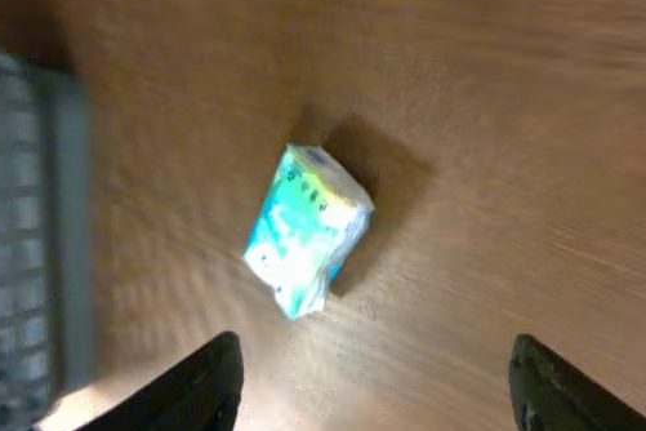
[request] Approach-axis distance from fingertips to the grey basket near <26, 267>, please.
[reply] ~0.224 m.
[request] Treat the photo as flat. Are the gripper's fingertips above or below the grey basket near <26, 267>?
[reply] Below.
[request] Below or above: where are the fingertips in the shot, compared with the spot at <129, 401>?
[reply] Above.
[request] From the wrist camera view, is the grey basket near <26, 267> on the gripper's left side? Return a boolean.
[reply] True
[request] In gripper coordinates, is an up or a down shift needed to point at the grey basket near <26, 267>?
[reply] Down.
